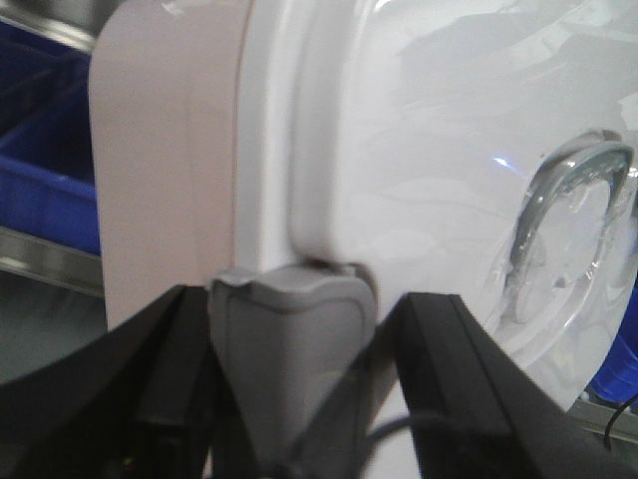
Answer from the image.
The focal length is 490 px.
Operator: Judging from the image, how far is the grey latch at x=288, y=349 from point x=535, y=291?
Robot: Approx. 13.5 centimetres
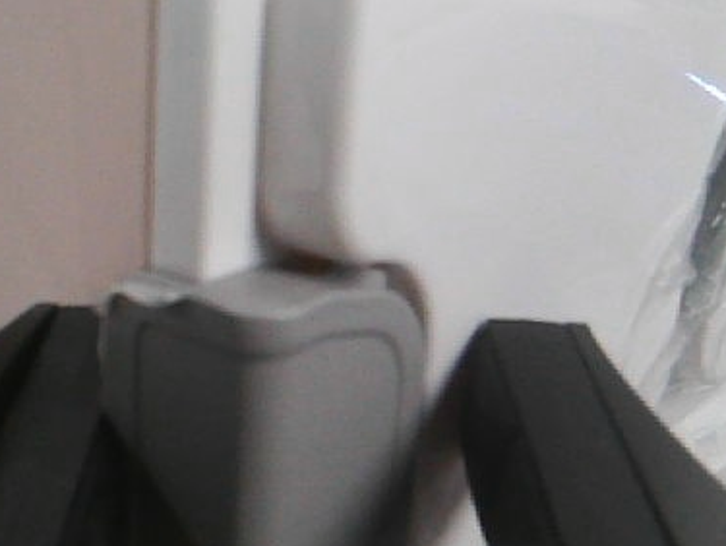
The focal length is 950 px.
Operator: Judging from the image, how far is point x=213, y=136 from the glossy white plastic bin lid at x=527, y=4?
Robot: Approx. 4.1 centimetres
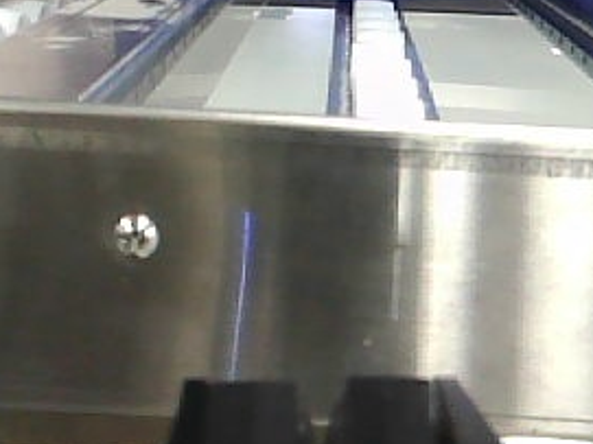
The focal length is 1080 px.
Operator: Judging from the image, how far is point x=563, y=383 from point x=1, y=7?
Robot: Approx. 33.9 centimetres
